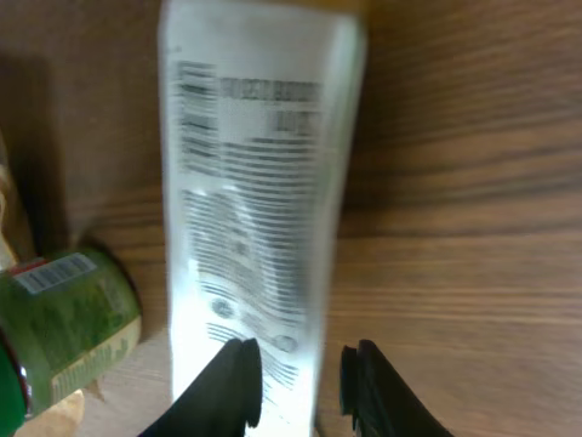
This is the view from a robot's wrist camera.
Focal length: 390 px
the white barcode label at <57, 272> forward separation from the jaw tips along the gripper's pointing direction: 82 millimeters
left or right from the jaws to the white barcode label at <57, 272>: Left
